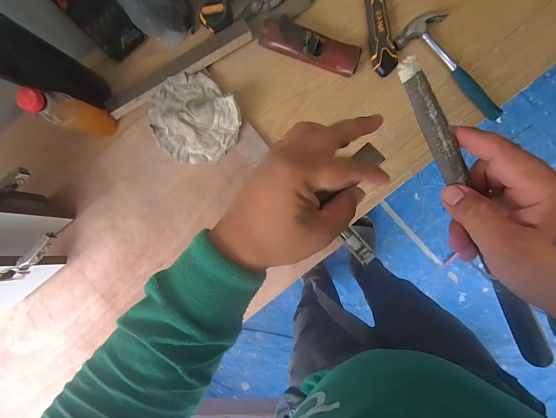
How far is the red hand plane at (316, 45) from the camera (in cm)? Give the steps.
Edge pixels: (262, 27), (358, 62)
Real size ≈ 19.5 cm
Size in pixels = √((358 − 262)² + (62 − 27)²) = 102 px
Focal length ≈ 270 px
Distance from the camera = focal length × real size ÷ size in pixels = 270 × 19.5 ÷ 102 = 51.6 cm
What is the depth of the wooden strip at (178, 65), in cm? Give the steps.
Edge pixels: (108, 111), (249, 28)
Real size ≈ 32.0 cm
Size in pixels = √((249 − 108)² + (111 − 28)²) = 164 px
Distance from the camera = focal length × real size ÷ size in pixels = 270 × 32.0 ÷ 164 = 52.7 cm
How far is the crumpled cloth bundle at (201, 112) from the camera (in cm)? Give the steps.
Edge pixels: (149, 119), (241, 119)
Real size ≈ 18.3 cm
Size in pixels = 241 − 149 = 92 px
Distance from the camera = focal length × real size ÷ size in pixels = 270 × 18.3 ÷ 92 = 53.7 cm
